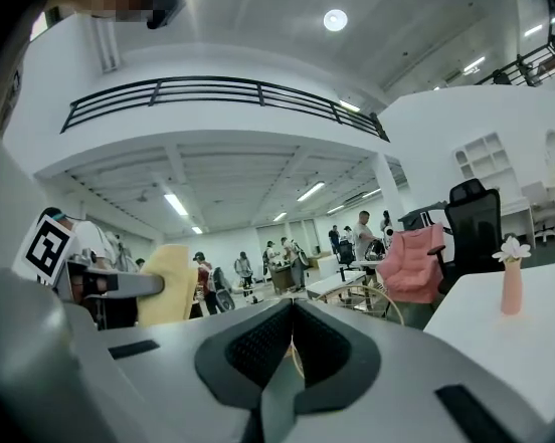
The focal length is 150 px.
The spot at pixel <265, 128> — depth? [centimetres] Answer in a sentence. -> The camera sees the spot at pixel <265, 128> at a depth of 164.5 cm.
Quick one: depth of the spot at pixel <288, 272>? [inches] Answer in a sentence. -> Seen from the camera, the spot at pixel <288, 272> lies at a depth of 173.4 in.
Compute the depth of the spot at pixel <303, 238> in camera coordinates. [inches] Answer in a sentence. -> The camera sees the spot at pixel <303, 238> at a depth of 225.4 in.
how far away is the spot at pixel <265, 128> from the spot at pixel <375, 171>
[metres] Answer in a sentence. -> The vector from the spot at pixel <375, 171> to the spot at pixel <265, 128> has a length of 2.370 m.
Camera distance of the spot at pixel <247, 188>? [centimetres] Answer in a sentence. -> The spot at pixel <247, 188> has a depth from the camera of 358.2 cm.
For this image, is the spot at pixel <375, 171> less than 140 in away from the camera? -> Yes.
